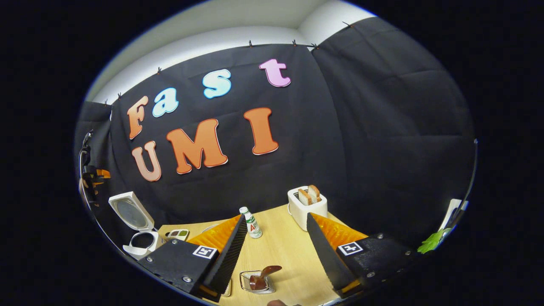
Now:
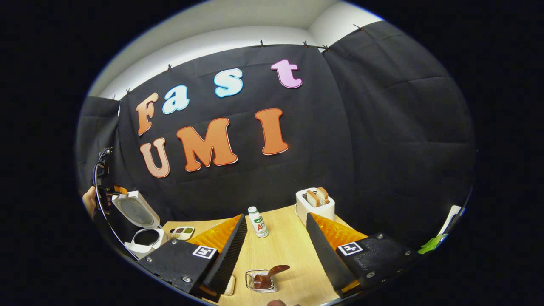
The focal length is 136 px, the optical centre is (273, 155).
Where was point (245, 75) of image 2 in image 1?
[233, 75]
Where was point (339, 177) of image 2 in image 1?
[332, 174]
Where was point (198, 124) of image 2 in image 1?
[187, 126]
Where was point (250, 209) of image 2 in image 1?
[241, 209]
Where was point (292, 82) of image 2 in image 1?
[280, 81]
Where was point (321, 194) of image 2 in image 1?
[313, 192]
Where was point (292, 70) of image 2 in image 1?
[280, 69]
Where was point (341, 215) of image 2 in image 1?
[335, 213]
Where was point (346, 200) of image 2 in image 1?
[340, 198]
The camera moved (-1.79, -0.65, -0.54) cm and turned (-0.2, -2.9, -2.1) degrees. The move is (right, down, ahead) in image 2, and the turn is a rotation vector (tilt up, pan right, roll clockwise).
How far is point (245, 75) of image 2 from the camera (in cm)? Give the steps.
Same point in image 1: (233, 75)
Lens distortion: too large to triangulate
Depth by eye ≈ 75.3 cm
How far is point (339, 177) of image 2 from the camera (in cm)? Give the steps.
Same point in image 1: (332, 174)
Lens distortion: too large to triangulate
Depth by eye ≈ 95.1 cm
